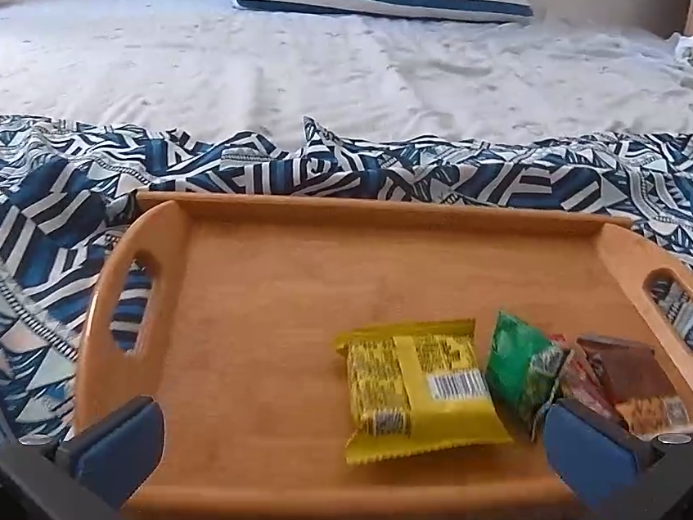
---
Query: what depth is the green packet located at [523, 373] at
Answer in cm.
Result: 27.9 cm
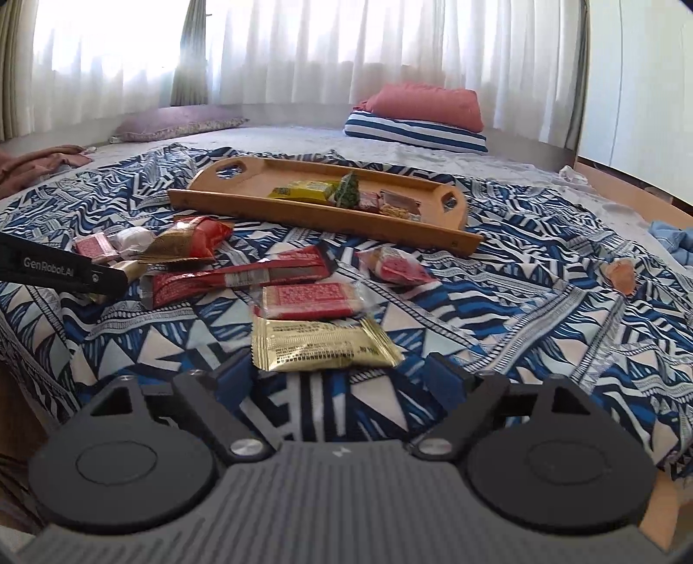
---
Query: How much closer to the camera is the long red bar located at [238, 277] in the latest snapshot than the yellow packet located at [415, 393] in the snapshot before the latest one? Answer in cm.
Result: 4.8 cm
